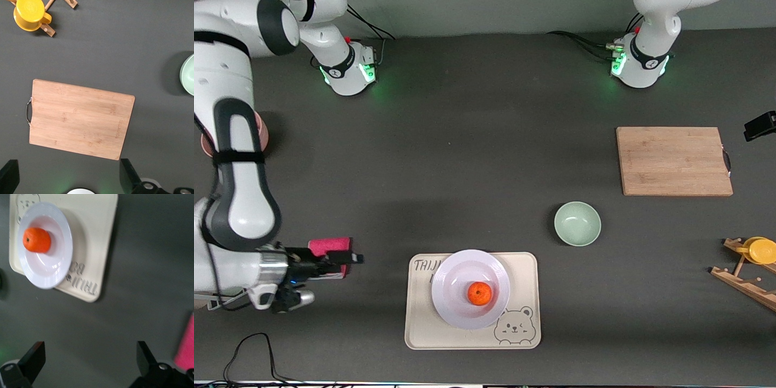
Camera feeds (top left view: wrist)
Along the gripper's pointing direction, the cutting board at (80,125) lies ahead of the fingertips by 42 cm.
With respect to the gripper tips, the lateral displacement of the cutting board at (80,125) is 1 cm right.
